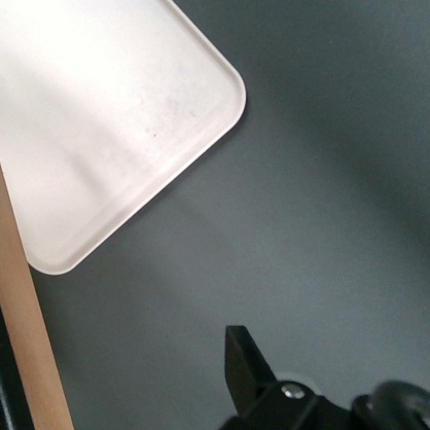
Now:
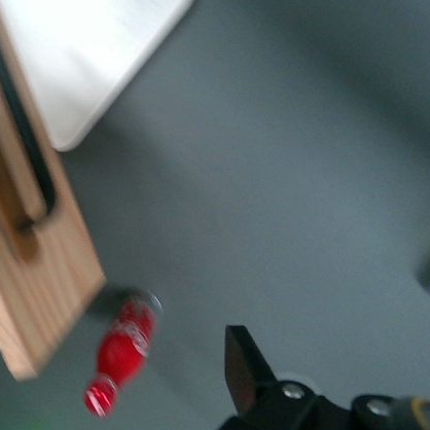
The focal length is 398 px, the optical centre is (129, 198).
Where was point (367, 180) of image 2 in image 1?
out of view
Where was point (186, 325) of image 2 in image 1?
out of view
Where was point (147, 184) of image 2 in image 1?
[157, 329]
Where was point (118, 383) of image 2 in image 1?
out of view
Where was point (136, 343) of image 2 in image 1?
out of view
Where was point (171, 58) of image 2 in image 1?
[205, 182]
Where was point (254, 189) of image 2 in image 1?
[293, 353]
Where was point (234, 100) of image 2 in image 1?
[279, 243]
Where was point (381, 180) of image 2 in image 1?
out of view
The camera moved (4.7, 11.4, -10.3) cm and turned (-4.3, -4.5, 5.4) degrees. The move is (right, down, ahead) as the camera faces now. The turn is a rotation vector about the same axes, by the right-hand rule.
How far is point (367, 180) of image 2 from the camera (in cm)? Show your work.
Match in image 1: out of view, so can't triangulate
Estimated depth ≈ 44.1 cm
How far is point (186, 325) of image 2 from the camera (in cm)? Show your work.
Match in image 1: out of view, so can't triangulate
Estimated depth ≈ 53.4 cm
